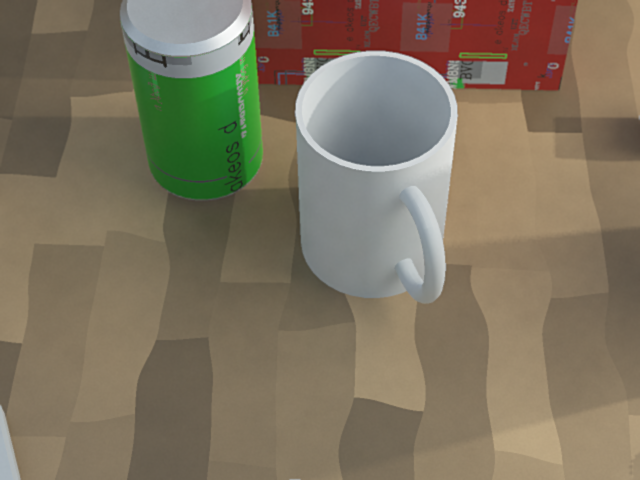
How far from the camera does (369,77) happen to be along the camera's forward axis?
2.057 ft

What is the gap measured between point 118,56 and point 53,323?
0.643 feet

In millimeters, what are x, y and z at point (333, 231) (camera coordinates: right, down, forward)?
(7, -4, 618)

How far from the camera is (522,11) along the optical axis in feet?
2.27

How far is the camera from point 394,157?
674 millimetres

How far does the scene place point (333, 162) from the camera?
0.57 meters

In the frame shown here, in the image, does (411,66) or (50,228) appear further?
(50,228)

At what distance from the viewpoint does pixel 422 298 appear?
23.93 inches

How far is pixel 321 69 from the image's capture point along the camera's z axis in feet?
2.00

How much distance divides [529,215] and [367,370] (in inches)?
5.32

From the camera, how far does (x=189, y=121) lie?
63.7 centimetres

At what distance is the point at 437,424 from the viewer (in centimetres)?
61.1

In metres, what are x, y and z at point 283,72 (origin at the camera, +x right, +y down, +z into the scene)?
(-0.022, -0.100, 0.739)

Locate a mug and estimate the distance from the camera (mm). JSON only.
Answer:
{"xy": [375, 202], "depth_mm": 589}

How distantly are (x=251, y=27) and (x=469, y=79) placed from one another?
0.555 feet

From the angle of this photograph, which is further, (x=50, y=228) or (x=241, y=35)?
(x=50, y=228)

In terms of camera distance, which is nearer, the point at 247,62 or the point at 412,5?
the point at 247,62

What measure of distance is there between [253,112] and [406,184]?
0.12m
